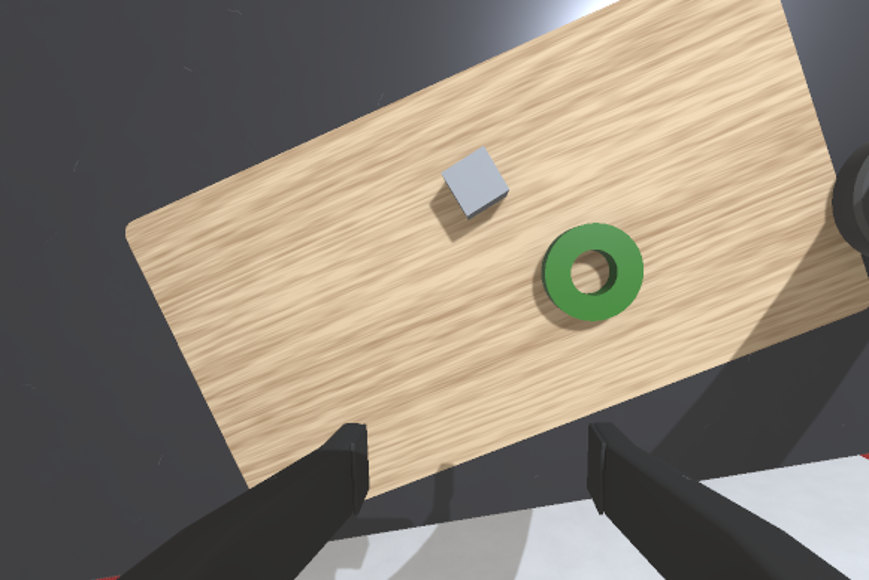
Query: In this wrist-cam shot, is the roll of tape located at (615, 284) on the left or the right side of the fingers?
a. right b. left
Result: a. right
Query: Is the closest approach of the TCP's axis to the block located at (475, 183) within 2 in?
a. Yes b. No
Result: b. No
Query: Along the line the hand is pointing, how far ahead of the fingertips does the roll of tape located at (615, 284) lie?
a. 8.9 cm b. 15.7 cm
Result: b. 15.7 cm
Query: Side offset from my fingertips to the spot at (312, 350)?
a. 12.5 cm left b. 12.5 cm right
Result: a. 12.5 cm left
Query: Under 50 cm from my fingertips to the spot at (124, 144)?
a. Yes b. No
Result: a. Yes
